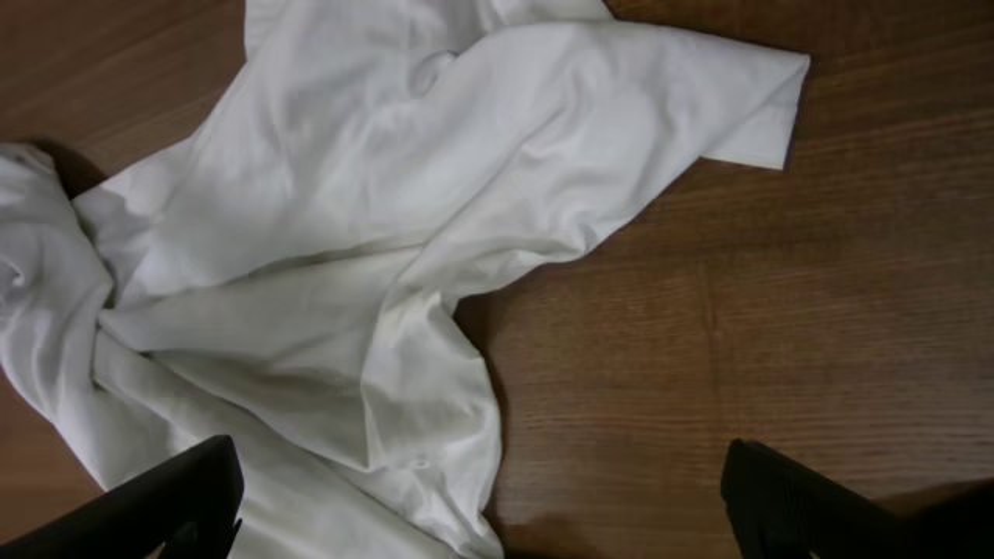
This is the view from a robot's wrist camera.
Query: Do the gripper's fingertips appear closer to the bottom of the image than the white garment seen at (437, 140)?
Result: Yes.
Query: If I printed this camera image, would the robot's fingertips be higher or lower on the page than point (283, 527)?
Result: Higher.
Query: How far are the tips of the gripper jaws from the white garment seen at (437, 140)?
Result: About 18.6 centimeters.
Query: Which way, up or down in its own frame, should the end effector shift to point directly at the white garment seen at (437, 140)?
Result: Up.
